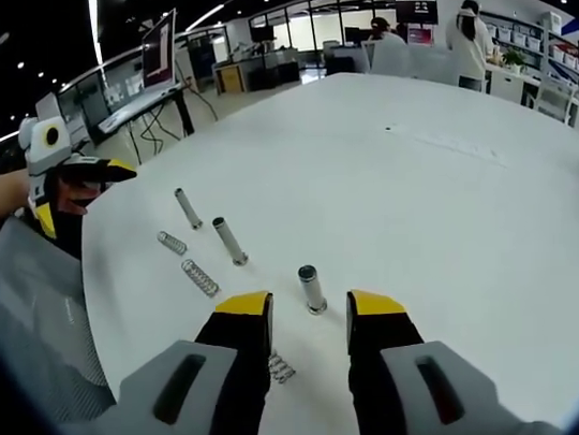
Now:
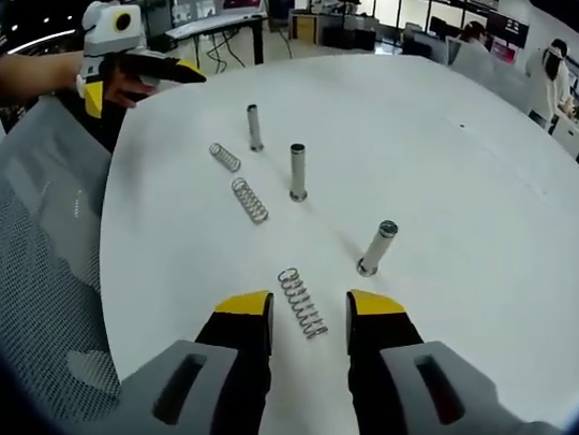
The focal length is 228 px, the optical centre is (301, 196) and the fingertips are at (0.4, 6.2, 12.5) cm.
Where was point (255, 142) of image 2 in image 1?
[193, 221]
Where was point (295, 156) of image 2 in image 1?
[219, 229]
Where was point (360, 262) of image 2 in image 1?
[308, 304]
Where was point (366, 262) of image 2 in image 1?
[312, 303]
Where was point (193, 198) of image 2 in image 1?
[156, 287]
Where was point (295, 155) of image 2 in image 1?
[219, 228]
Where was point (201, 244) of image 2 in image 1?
[172, 326]
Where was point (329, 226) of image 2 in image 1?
[273, 279]
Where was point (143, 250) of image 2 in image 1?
[130, 345]
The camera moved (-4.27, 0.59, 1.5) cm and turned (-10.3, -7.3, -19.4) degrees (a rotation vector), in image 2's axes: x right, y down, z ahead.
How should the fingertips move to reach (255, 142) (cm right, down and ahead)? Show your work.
Same point in image 1: (193, 221)
Lens distortion: too large to triangulate
Depth: about 26.4 cm
Right of the camera: about -5.5 cm
Down from the camera: about -6.5 cm
Offset = (right, down, depth) - fingertips = (-5.5, -6.5, 26.4) - (0.4, 6.2, 12.5) = (-5.9, -12.7, 13.9) cm
Between the fingers? no
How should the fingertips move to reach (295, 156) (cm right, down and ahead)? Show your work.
Same point in image 1: (219, 229)
Lens distortion: too large to triangulate
Depth: about 18.0 cm
Right of the camera = (x - centre x) * depth / focal length = (295 - 301) * 18.0 / 228 = -0.5 cm
Down from the camera = (y - centre y) * depth / focal length = (156 - 196) * 18.0 / 228 = -3.2 cm
Offset = (right, down, depth) - fingertips = (-0.5, -3.2, 18.0) - (0.4, 6.2, 12.5) = (-0.9, -9.4, 5.5) cm
Between the fingers? no
